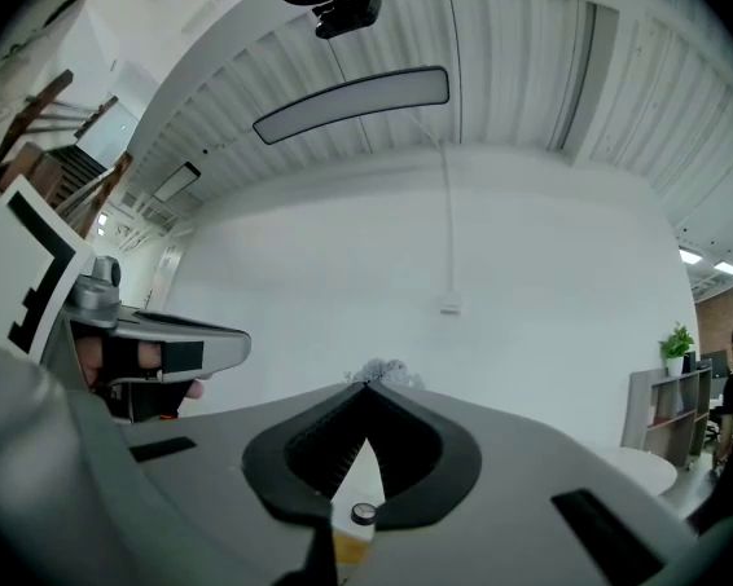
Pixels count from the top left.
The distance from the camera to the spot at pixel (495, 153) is 109 cm.
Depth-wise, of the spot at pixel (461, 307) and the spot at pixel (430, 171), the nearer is the spot at pixel (461, 307).
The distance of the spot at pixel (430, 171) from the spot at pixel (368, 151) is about 62 cm.
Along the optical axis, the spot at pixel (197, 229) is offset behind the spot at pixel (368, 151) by 58 cm.
